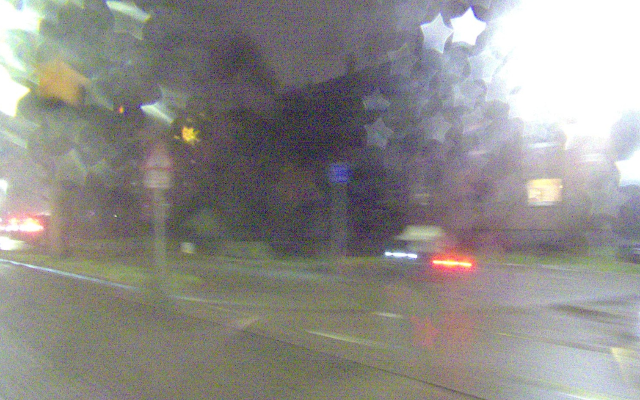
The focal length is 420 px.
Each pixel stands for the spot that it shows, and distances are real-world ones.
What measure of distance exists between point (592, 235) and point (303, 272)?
10926 millimetres

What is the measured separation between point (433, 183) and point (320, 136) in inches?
186

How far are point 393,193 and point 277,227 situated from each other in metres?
4.79

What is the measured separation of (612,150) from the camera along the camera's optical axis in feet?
58.4

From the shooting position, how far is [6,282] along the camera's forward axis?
13.2 meters

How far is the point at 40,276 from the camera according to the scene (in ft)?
47.3

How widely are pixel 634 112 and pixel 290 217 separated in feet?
68.9

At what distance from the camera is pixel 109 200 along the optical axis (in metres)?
41.6

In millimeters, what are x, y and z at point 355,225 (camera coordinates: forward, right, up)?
(16262, 1378, -968)

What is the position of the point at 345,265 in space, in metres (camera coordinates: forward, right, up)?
(11.87, 0.73, -1.79)

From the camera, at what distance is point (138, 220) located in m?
45.5

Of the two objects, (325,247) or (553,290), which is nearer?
(553,290)

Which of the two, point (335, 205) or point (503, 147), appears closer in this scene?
point (335, 205)

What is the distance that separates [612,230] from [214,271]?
16.7 metres

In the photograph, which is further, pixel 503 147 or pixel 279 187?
pixel 503 147

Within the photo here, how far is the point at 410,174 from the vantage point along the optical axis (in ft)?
52.8

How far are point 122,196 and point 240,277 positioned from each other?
113ft

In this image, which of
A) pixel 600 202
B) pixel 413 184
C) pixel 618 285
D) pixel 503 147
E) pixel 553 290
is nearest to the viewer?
pixel 553 290

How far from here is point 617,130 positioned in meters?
18.6

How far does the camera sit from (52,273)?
15.4 m

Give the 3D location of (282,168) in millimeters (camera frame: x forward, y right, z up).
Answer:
(14435, -1227, 1031)

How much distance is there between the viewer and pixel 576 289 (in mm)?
8986

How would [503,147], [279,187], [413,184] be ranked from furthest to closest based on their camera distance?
1. [503,147]
2. [413,184]
3. [279,187]
